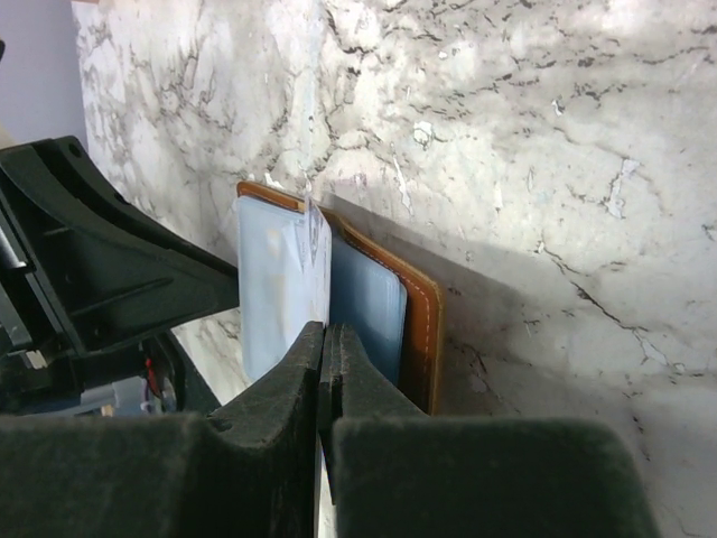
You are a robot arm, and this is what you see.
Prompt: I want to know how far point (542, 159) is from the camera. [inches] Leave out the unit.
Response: 4.4

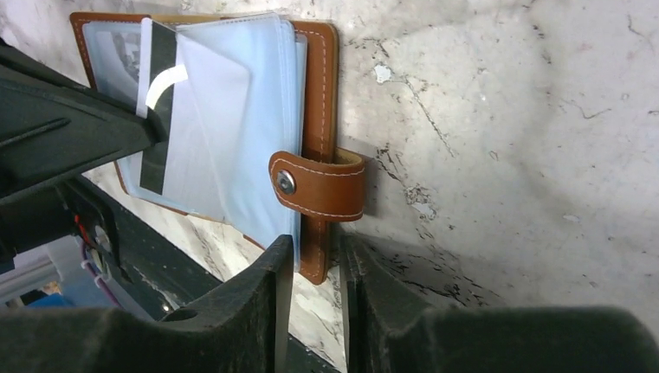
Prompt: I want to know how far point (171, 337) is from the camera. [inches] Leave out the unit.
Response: 1.6

